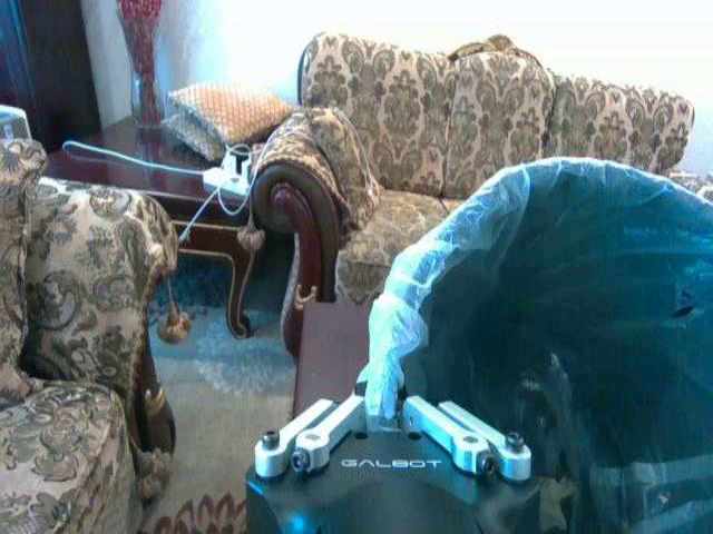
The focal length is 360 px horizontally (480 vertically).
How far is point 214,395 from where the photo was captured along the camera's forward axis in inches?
53.24

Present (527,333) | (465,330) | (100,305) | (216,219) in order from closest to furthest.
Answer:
1. (465,330)
2. (527,333)
3. (100,305)
4. (216,219)

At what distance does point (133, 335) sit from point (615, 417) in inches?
34.08

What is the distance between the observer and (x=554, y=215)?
0.209 m

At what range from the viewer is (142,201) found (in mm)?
860

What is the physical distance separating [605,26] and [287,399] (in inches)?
85.09

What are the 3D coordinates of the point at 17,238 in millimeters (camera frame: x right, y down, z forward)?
(-673, -51, 704)

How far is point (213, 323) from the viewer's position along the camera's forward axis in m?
1.597

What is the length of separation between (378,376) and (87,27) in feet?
7.999

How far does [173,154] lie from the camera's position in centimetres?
156.0

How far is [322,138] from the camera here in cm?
137.9

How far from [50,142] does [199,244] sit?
0.935m

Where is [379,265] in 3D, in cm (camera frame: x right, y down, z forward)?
(6.6, -2.1, 131.7)

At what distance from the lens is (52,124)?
1.683 meters

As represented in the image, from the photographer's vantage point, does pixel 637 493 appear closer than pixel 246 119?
Yes

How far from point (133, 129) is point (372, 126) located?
3.799 ft

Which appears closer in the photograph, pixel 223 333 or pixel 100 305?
pixel 100 305

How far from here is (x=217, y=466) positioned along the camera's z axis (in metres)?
1.162

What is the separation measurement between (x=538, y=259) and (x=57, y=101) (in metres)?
2.227

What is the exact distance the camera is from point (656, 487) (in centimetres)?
23.5

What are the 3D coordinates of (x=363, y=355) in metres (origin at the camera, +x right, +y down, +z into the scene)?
(0.006, 0.141, 0.824)

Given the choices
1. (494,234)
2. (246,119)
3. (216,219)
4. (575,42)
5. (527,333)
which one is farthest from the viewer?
(575,42)

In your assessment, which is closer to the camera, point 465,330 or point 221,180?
point 465,330
